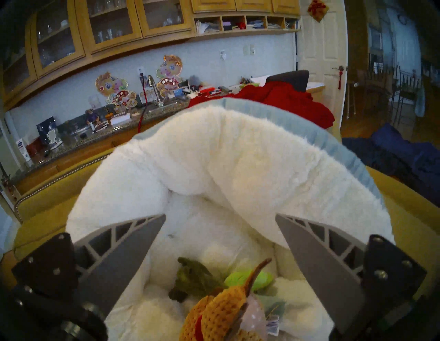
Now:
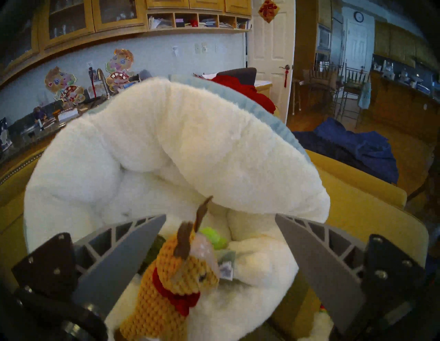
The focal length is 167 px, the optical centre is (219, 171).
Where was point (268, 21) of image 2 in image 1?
[318, 20]
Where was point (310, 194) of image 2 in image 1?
hidden
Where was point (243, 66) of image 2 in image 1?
[294, 67]
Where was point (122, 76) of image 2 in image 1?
[171, 81]
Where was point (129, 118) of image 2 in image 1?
[179, 148]
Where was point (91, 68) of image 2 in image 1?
[142, 74]
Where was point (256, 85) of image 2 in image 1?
[308, 88]
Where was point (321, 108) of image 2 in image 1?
[378, 112]
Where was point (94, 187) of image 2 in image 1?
[142, 214]
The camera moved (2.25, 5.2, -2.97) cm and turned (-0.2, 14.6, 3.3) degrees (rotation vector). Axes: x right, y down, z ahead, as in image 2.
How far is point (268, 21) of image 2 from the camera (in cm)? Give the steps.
Match in image 1: (318, 20)
Lens distortion: too large to triangulate
Depth ≈ 186.0 cm
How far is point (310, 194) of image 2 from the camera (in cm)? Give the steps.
Match in image 1: hidden, so can't triangulate
Depth ≈ 27.8 cm
